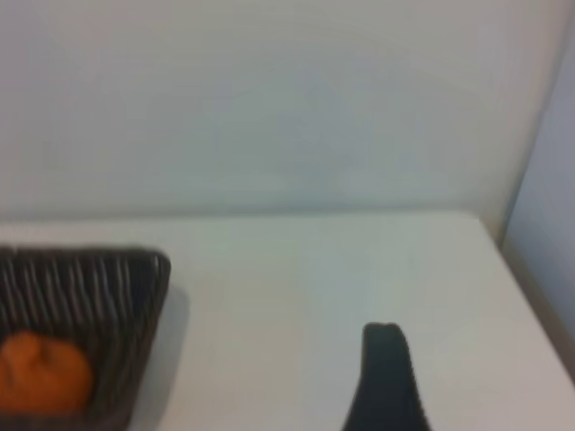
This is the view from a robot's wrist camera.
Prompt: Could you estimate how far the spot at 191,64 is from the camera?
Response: Close to 62 cm.

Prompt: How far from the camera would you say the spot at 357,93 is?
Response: Its depth is about 65 cm.

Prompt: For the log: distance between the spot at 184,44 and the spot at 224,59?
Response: Estimated: 5 cm.

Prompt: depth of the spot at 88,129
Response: Looks like 67 cm.

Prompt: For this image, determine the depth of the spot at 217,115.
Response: Around 66 cm.

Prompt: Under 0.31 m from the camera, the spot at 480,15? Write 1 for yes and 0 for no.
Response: 0

